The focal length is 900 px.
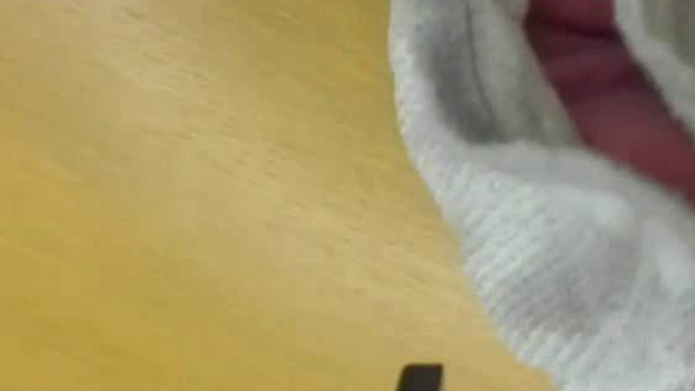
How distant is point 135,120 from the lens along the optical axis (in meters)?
0.377

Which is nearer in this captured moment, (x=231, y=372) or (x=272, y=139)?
(x=272, y=139)

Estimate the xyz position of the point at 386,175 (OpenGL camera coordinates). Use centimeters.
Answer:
(1.5, 0.8, -34.9)

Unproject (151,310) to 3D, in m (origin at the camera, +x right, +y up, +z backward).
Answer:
(-0.087, -0.053, -0.426)

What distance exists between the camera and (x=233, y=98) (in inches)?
14.00

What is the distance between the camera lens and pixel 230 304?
0.409 metres

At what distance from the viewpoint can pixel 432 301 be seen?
372 mm

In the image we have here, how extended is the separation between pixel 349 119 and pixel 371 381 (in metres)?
0.129

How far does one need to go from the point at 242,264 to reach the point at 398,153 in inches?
3.73

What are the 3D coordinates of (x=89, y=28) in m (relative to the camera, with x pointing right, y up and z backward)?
(-0.093, 0.061, -0.362)

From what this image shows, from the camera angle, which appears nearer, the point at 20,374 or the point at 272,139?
the point at 272,139

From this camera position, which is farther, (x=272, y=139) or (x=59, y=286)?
(x=59, y=286)

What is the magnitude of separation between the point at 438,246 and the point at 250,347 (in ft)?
0.367

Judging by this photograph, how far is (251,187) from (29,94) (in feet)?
0.305

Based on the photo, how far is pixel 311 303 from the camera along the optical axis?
394 mm

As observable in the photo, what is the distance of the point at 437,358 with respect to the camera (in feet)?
1.267

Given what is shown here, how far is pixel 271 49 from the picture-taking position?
33.9 cm

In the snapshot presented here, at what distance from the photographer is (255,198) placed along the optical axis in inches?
14.81

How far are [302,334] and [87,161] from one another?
11.3 centimetres

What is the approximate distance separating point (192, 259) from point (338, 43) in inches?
5.01

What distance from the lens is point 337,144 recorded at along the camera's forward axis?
350 mm
